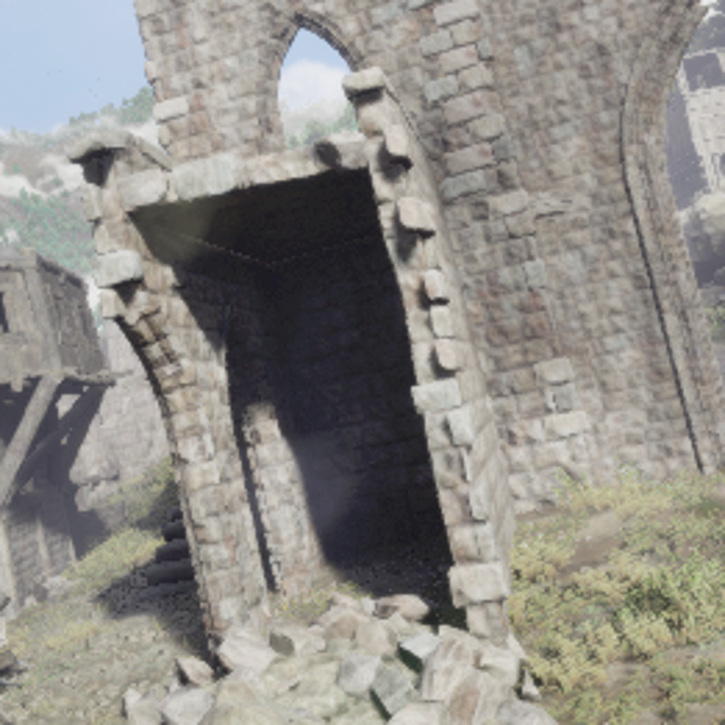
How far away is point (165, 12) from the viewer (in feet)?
53.6

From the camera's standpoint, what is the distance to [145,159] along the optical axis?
1133cm

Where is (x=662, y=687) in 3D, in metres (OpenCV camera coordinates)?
(2.53, 2.82, 8.35)

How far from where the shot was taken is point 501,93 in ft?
50.3

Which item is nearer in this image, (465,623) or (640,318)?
(465,623)

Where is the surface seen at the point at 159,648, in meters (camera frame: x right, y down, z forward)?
(-3.04, 4.20, 12.90)

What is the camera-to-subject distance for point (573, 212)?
1538 centimetres

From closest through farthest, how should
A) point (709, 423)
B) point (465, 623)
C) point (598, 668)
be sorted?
1. point (598, 668)
2. point (465, 623)
3. point (709, 423)

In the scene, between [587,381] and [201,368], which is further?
[587,381]

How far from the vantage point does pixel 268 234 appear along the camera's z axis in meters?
13.5

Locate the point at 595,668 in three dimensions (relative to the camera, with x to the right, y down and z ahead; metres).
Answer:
(2.03, 2.75, 8.57)

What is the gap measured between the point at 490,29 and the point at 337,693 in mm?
11358

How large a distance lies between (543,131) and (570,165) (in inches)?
28.8

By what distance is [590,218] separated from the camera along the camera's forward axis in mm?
15341

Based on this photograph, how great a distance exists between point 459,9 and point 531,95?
6.20 ft

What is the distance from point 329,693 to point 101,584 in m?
12.3

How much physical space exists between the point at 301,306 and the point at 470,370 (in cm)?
392

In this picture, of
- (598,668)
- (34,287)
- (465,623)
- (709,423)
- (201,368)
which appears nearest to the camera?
(598,668)

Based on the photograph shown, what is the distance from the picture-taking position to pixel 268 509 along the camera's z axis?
13.8 metres

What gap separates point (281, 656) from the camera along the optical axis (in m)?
9.31

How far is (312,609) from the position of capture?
501 inches

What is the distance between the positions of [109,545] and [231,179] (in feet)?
60.6

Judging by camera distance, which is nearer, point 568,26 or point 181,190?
point 181,190
